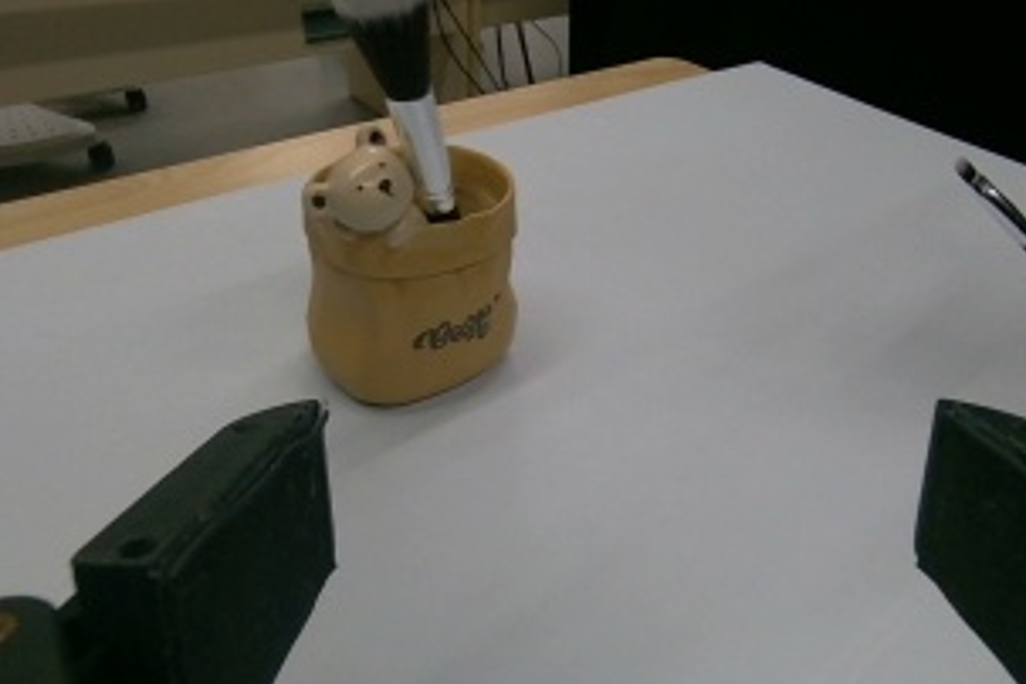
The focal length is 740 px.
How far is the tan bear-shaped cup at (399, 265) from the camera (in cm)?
27.2
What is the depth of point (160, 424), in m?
0.278
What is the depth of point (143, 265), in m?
0.357
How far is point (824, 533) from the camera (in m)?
0.260
